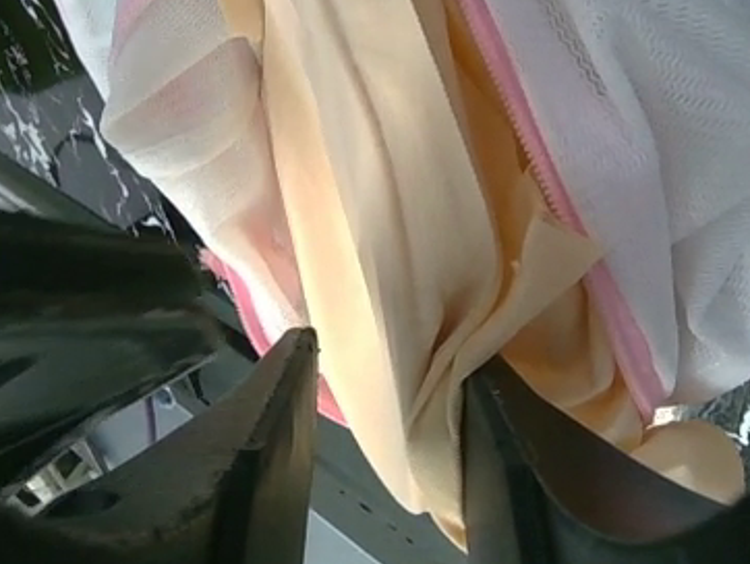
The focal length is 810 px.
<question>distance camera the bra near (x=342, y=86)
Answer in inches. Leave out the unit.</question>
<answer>4.7</answer>
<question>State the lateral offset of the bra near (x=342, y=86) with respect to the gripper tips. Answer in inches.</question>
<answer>0.2 left</answer>
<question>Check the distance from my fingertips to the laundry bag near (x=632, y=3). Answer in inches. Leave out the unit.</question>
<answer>2.8</answer>
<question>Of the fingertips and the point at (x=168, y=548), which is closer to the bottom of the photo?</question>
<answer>the point at (x=168, y=548)</answer>
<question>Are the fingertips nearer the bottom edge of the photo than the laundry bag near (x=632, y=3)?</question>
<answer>yes</answer>
